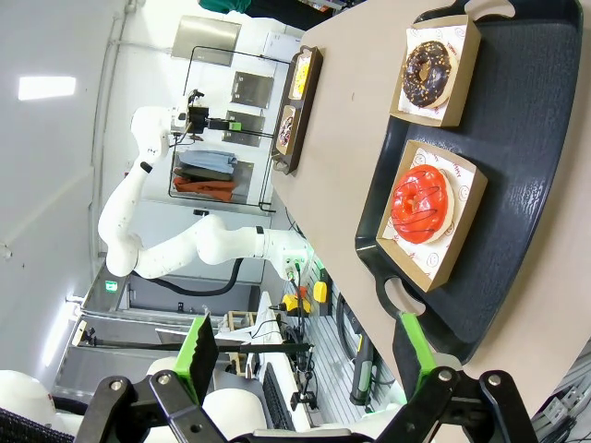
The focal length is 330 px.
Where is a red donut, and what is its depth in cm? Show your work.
Pixel: (420, 203)
Edge pixels: (416, 244), (429, 165)
Span in the image = √((429 − 416)² + (244 − 165)²) = 80 px
True span ≈ 9.0 cm
Distance from the camera = focal length × true span / span in the image = 330 × 9.0 / 80 = 37.1 cm
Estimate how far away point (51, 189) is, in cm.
262.0
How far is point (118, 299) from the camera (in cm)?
429.2
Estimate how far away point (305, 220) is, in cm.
84.9
